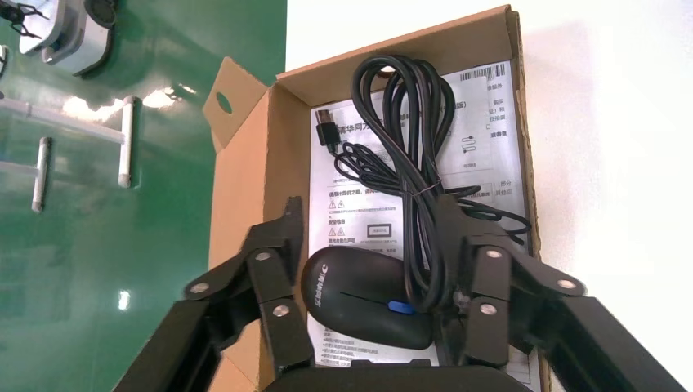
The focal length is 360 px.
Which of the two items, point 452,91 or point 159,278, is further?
point 159,278

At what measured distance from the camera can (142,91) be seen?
1.813 metres

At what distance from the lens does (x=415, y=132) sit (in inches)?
9.58

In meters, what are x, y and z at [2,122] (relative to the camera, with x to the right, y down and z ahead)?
(-2.357, -0.530, 2.411)

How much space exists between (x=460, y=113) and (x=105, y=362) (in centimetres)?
196.5

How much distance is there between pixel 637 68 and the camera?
20.8 centimetres

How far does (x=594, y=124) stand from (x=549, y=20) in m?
0.078

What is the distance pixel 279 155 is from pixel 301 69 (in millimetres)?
70

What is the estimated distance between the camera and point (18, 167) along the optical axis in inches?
83.23

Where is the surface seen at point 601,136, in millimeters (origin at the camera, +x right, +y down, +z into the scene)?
(154, -39, 214)

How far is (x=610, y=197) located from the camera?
0.209m

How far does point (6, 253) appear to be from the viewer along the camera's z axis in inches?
82.99

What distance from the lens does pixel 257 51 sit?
151.6cm

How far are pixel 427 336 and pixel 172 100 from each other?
5.950ft

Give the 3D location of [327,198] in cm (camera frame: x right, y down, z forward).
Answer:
(-1.7, -0.1, 30.0)

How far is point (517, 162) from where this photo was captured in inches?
9.14

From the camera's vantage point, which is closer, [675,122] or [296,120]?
[675,122]

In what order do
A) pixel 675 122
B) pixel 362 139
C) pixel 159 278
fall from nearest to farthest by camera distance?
1. pixel 675 122
2. pixel 362 139
3. pixel 159 278

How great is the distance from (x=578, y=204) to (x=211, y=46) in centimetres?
178.0

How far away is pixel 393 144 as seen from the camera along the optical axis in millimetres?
243

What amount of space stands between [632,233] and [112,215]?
6.705 feet

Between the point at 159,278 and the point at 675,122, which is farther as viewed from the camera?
the point at 159,278

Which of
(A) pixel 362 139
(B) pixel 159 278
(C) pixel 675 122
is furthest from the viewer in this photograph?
(B) pixel 159 278
